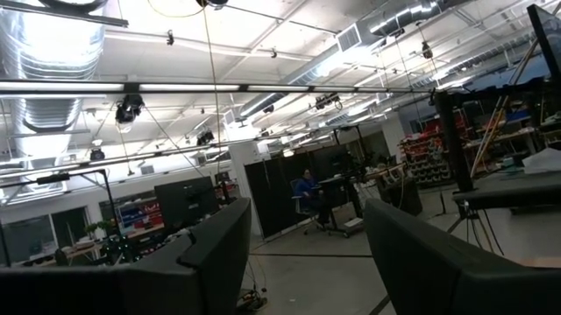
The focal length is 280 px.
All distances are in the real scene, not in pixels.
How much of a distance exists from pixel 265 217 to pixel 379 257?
530.9 cm

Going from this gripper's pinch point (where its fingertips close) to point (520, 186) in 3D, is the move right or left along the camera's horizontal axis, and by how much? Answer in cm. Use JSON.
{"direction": "right", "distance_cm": 81.7}

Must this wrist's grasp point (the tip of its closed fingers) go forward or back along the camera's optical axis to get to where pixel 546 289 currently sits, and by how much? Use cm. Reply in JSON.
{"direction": "back", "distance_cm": 6.9}

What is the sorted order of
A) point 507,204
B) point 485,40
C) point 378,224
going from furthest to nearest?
1. point 485,40
2. point 507,204
3. point 378,224

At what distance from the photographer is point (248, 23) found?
3386mm

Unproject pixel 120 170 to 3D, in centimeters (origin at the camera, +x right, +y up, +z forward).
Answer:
(-284.2, -16.8, 493.9)

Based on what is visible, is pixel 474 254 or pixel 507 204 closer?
pixel 474 254

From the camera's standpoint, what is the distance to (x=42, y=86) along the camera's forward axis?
2.530 m

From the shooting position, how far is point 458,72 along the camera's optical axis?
18.027ft

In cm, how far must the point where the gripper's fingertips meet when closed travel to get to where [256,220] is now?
536.2

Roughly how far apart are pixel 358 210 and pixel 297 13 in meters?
3.141

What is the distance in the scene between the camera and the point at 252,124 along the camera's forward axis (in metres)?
5.658

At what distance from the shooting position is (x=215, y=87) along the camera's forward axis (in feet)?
12.066

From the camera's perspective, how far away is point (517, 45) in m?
5.212

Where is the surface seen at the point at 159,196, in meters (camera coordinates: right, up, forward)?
(-1.288, -0.374, 2.945)

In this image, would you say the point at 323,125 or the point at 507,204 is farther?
the point at 323,125

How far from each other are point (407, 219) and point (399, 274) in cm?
1.6

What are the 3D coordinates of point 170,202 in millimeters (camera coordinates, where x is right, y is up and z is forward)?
(-1195, -447, 3012)

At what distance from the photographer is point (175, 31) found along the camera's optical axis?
3.121 metres

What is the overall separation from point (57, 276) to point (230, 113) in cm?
556.9

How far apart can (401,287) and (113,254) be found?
3.647 m

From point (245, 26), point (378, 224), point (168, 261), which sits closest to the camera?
point (168, 261)

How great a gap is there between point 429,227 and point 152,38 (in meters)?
3.541

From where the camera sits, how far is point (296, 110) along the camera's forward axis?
573.7cm

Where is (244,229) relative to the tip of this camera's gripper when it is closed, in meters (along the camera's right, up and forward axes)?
(-0.022, -0.003, -0.019)

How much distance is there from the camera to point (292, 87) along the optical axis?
4645 mm

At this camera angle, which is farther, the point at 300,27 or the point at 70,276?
the point at 300,27
